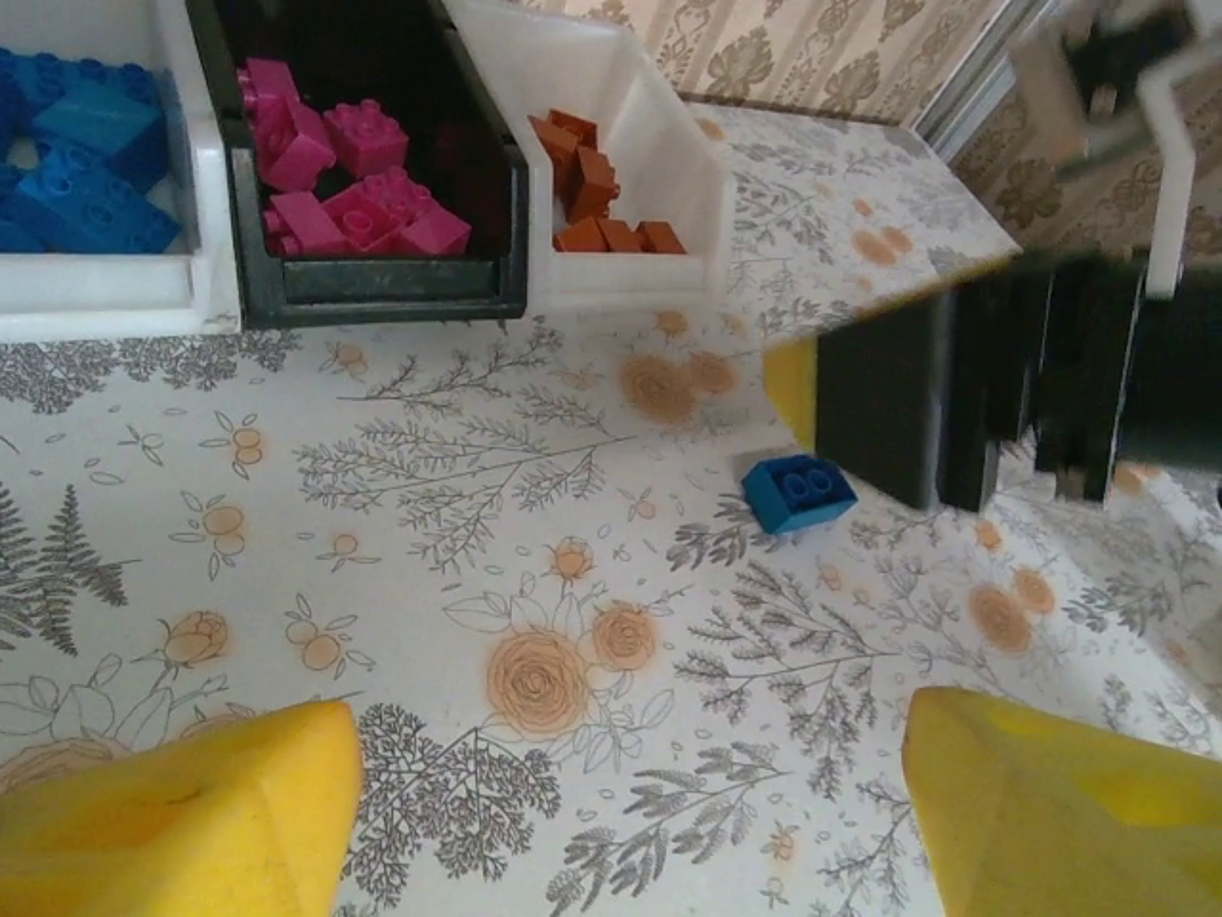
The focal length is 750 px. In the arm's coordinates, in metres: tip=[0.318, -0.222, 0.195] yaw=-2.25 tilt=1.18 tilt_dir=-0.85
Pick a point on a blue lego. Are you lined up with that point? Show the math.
Blue lego: pixel (795, 491)
Spot straight below the gripper: below the picture
Offset right in the picture: about 0.154 m
Offset up in the picture: about 0.187 m
Picture right, in the arm's axes = (cos(yaw), sin(yaw)) = (cos(-2.25), sin(-2.25)) = (-0.628, -0.778)
Picture up, in the arm's axes = (-sin(yaw), cos(yaw)) = (0.778, -0.628)
Move = offset right * picture right + offset up * picture up = 0.154 * (-0.628, -0.778) + 0.187 * (0.778, -0.628) = (0.049, -0.237) m
Goal = tip + move = (0.318, -0.222) + (0.049, -0.237) = (0.367, -0.459) m
Distance to move = sqrt(0.049^2 + (-0.237)^2) = 0.242 m
Lined up (within 0.02 m)? 0.242 >= 0.02, so no
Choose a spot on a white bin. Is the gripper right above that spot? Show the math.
White bin: pixel (58, 297)
Spot straight below the gripper: below the picture
Offset right in the picture: about -0.155 m
Offset up in the picture: about 0.171 m
Picture right, in the arm's axes = (cos(yaw), sin(yaw)) = (cos(-2.25), sin(-2.25)) = (-0.628, -0.778)
Picture up, in the arm's axes = (-sin(yaw), cos(yaw)) = (0.778, -0.628)
Move = offset right * picture right + offset up * picture up = -0.155 * (-0.628, -0.778) + 0.171 * (0.778, -0.628) = (0.230, 0.013) m
Goal = tip + move = (0.318, -0.222) + (0.230, 0.013) = (0.548, -0.209) m
Distance to move = sqrt(0.230^2 + 0.013^2) = 0.230 m
Lined up (within 0.02 m)? 0.230 >= 0.02, so no
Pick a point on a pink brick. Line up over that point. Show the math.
Pink brick: pixel (367, 138)
Spot straight below the gripper: below the picture
Offset right in the picture: about -0.084 m
Offset up in the picture: about 0.335 m
Picture right, in the arm's axes = (cos(yaw), sin(yaw)) = (cos(-2.25), sin(-2.25)) = (-0.628, -0.778)
Picture up, in the arm's axes = (-sin(yaw), cos(yaw)) = (0.778, -0.628)
Move = offset right * picture right + offset up * picture up = -0.084 * (-0.628, -0.778) + 0.335 * (0.778, -0.628) = (0.313, -0.145) m
Goal = tip + move = (0.318, -0.222) + (0.313, -0.145) = (0.631, -0.367) m
Distance to move = sqrt(0.313^2 + (-0.145)^2) = 0.345 m
Lined up already (within 0.02 m)? 0.345 >= 0.02, so no
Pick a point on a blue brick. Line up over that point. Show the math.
Blue brick: pixel (69, 201)
Spot straight below the gripper: below the picture
Offset right in the picture: about -0.171 m
Offset up in the picture: about 0.218 m
Picture right, in the arm's axes = (cos(yaw), sin(yaw)) = (cos(-2.25), sin(-2.25)) = (-0.628, -0.778)
Picture up, in the arm's axes = (-sin(yaw), cos(yaw)) = (0.778, -0.628)
Move = offset right * picture right + offset up * picture up = -0.171 * (-0.628, -0.778) + 0.218 * (0.778, -0.628) = (0.277, -0.004) m
Goal = tip + move = (0.318, -0.222) + (0.277, -0.004) = (0.595, -0.226) m
Distance to move = sqrt(0.277^2 + (-0.004)^2) = 0.277 m
Lined up already (within 0.02 m)? 0.277 >= 0.02, so no
